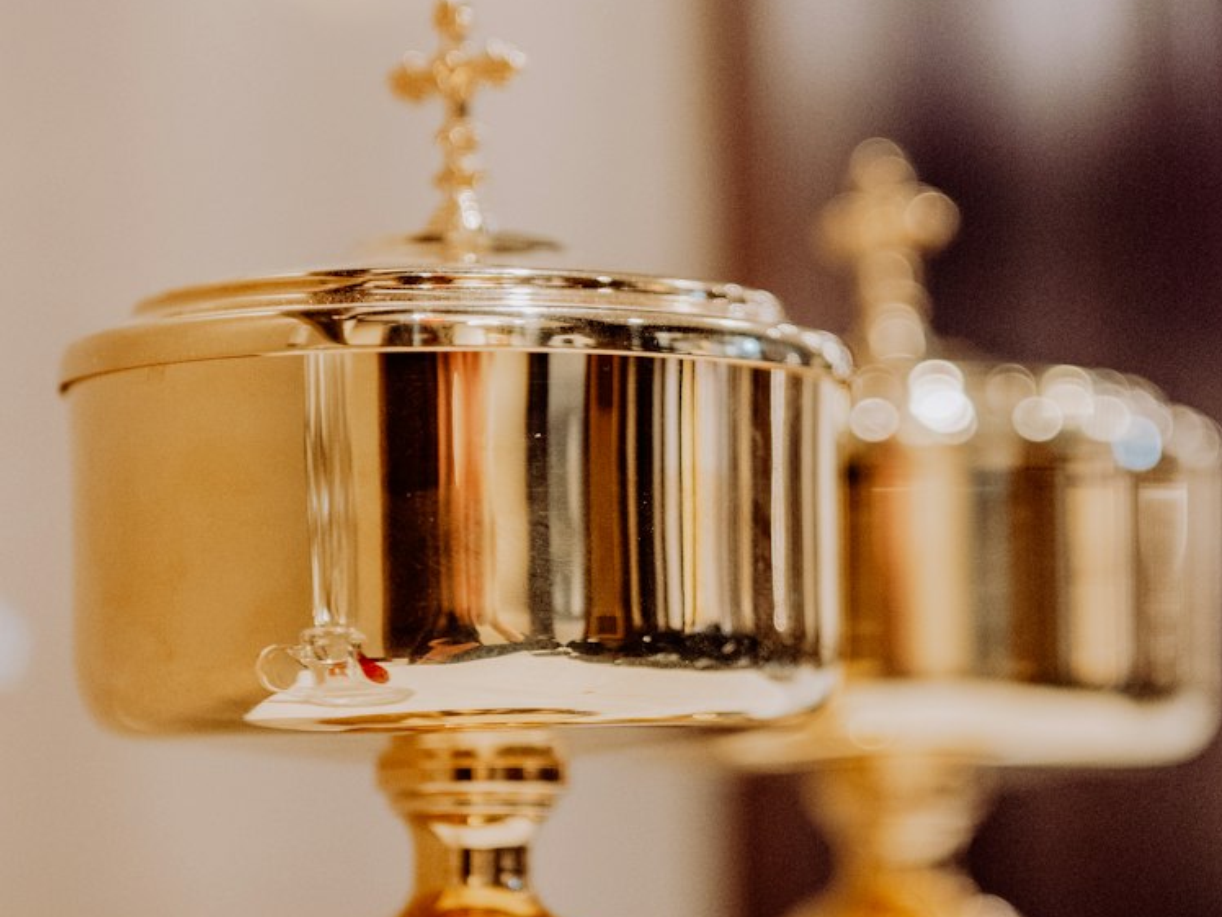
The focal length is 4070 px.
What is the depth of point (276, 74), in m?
0.772
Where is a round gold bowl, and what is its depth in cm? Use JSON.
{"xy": [454, 504], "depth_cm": 54.3}
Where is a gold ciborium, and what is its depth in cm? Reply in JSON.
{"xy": [464, 635], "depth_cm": 54.1}
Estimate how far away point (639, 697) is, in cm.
55.3
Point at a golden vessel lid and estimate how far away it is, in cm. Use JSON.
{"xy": [453, 277], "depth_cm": 54.8}
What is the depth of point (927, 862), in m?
0.756
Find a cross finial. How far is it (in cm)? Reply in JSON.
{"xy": [458, 121], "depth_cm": 60.3}
